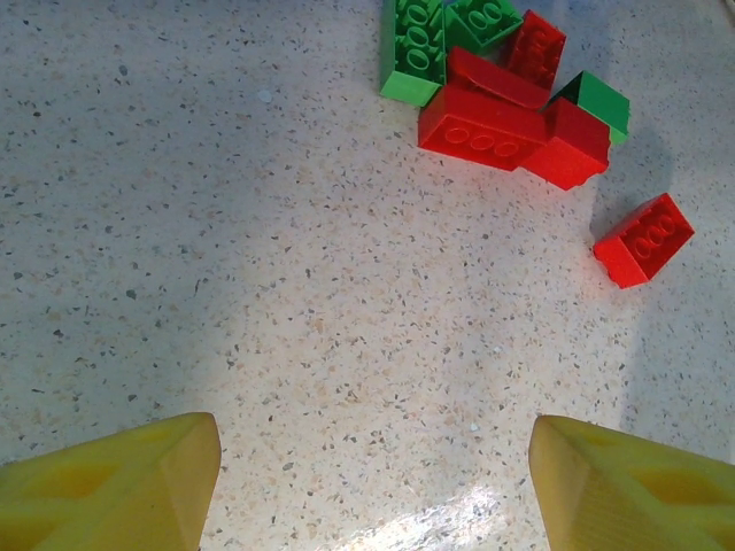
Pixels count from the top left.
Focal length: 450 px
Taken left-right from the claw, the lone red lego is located 16.0 cm to the right.
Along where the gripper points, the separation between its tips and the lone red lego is 18.1 cm.
